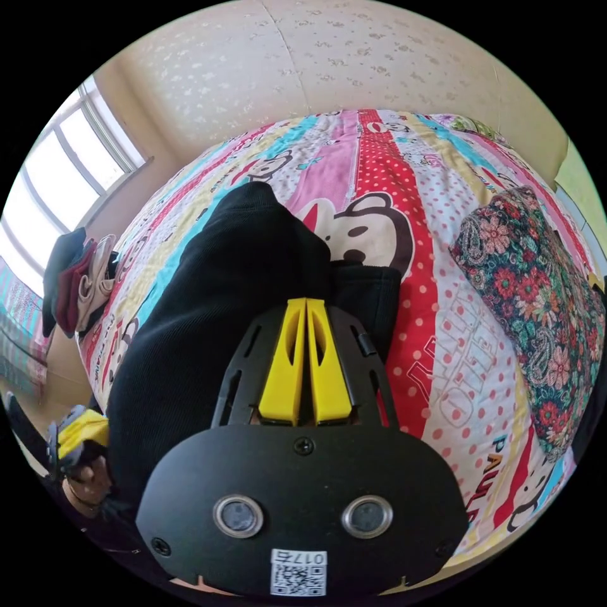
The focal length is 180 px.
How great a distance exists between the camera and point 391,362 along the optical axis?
13.1cm

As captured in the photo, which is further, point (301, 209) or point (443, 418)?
point (301, 209)

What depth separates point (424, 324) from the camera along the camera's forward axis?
13.6cm

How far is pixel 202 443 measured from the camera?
0.04 metres

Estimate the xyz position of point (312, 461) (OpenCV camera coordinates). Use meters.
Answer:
(0.002, 0.044, 0.040)

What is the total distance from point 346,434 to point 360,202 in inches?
11.01

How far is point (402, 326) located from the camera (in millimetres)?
141

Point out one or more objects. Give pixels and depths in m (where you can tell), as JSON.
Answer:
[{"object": "window", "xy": [57, 183]}, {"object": "cartoon-print bedspread", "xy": [455, 354], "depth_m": 0.118}, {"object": "black long sleeve", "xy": [208, 315]}, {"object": "floral cloth", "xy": [537, 303]}]

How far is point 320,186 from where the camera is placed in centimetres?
28.0

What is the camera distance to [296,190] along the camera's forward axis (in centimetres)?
29.6

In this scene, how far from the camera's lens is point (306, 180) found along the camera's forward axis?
0.30m

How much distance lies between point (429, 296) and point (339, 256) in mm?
106

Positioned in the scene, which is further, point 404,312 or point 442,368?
point 404,312

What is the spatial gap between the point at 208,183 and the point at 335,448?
0.70m

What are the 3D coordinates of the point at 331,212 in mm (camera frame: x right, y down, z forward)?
(39, -143, 237)

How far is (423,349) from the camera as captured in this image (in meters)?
0.13

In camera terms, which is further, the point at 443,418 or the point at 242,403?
the point at 443,418

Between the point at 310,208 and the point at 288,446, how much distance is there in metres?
0.29
